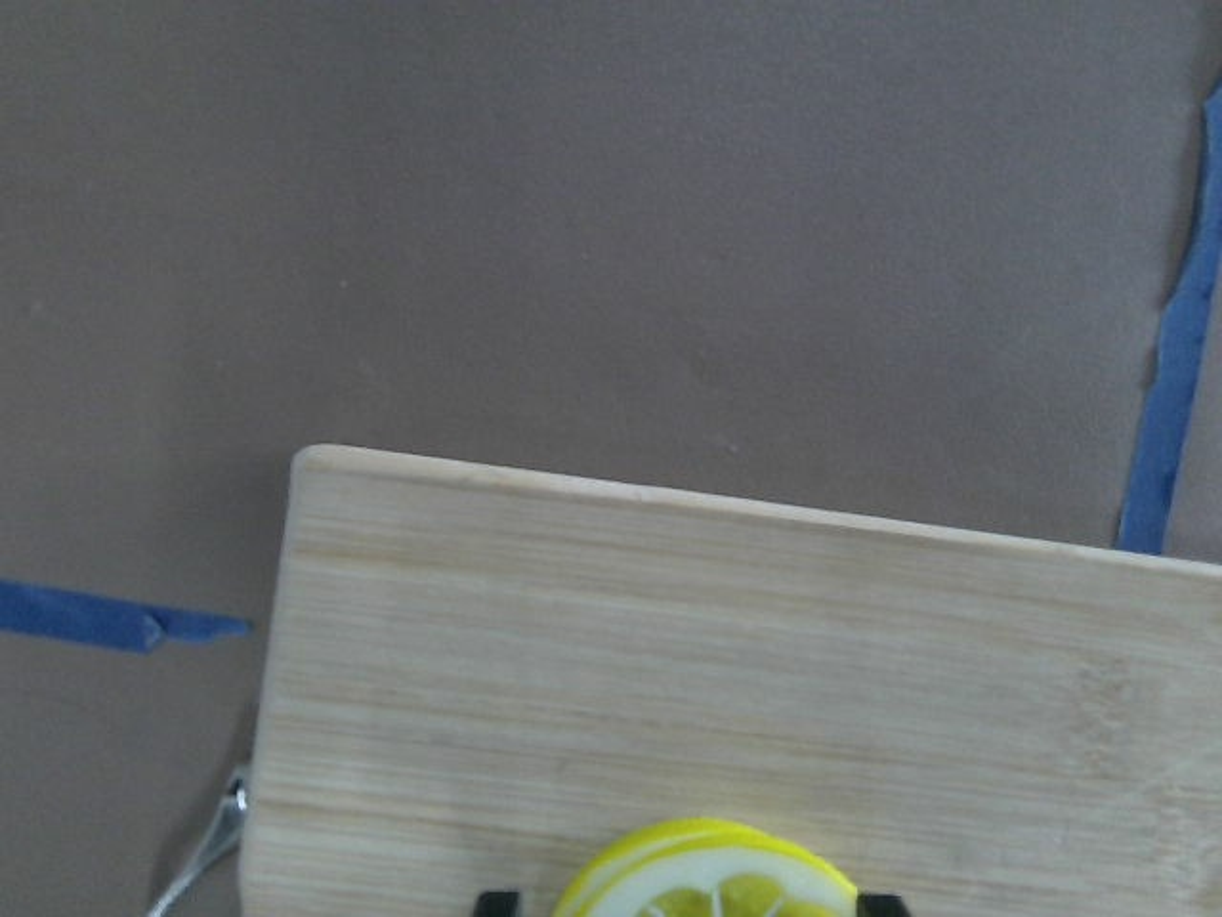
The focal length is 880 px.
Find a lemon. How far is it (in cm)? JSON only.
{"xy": [697, 868], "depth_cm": 15.0}
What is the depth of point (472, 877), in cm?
16.3
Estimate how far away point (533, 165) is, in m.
0.177
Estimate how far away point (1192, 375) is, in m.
0.182
